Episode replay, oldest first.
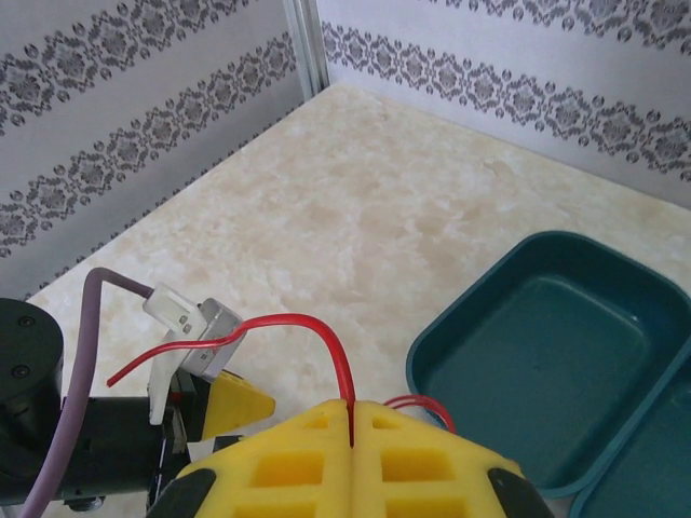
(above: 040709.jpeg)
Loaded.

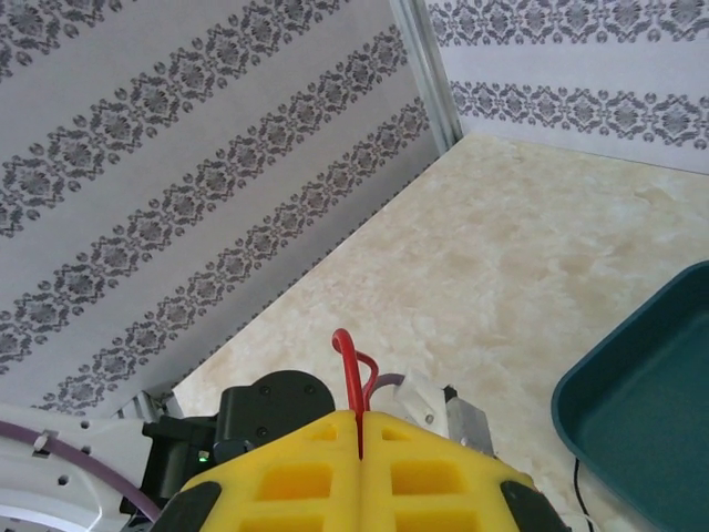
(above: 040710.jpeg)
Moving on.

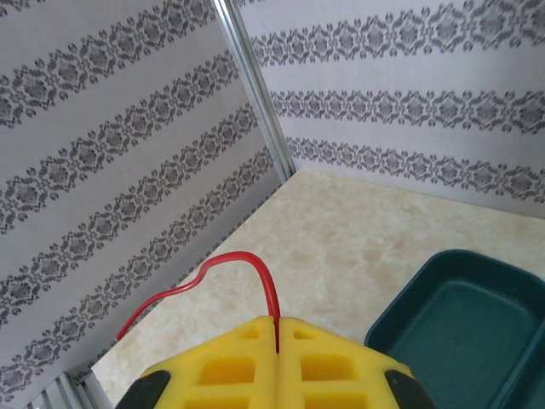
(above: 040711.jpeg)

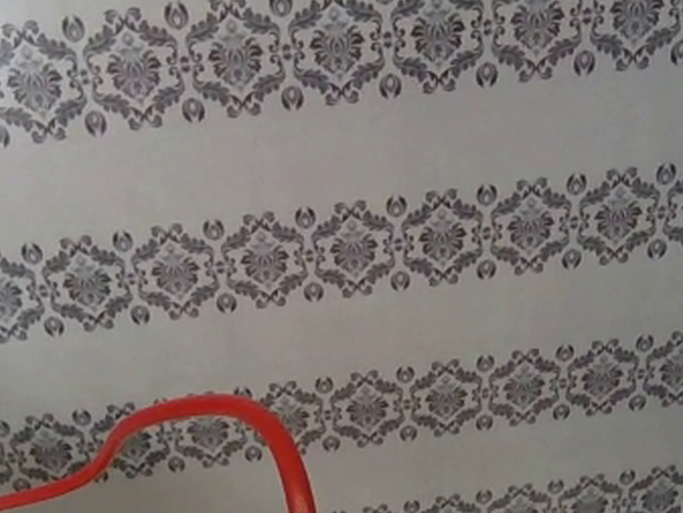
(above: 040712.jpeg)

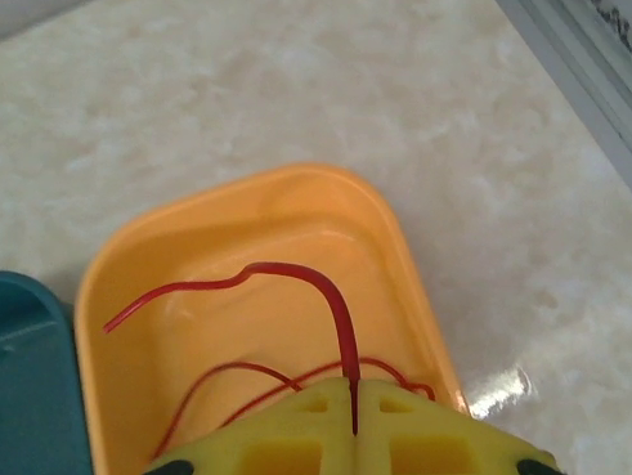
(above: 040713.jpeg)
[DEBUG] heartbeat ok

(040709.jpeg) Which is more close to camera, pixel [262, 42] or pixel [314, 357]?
Pixel [314, 357].
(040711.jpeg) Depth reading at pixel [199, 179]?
Roughly 81.4 centimetres.
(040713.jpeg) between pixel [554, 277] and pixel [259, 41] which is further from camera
Pixel [259, 41].
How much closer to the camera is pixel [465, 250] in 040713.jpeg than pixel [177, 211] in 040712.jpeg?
21.0 centimetres.
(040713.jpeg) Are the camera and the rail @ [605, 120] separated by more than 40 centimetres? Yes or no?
No.
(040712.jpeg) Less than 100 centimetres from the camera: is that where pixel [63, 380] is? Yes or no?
Yes.
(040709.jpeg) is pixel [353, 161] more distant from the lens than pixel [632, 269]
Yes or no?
Yes.
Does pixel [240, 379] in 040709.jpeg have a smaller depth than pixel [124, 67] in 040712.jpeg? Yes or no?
Yes.
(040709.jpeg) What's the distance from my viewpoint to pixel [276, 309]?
Roughly 49.8 centimetres.
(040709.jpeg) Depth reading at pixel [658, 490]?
Roughly 33.9 centimetres.
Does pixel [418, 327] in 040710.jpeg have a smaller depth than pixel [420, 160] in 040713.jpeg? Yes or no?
No.
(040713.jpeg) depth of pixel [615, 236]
Roughly 28.6 centimetres.
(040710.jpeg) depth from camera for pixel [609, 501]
Roughly 36.1 centimetres.
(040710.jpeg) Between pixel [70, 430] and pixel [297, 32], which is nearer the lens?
Pixel [70, 430].
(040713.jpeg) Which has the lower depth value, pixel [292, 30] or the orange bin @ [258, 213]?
The orange bin @ [258, 213].
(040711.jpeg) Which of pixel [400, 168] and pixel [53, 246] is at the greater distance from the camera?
Pixel [400, 168].
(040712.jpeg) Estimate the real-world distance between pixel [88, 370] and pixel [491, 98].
Roughly 32.7 centimetres.
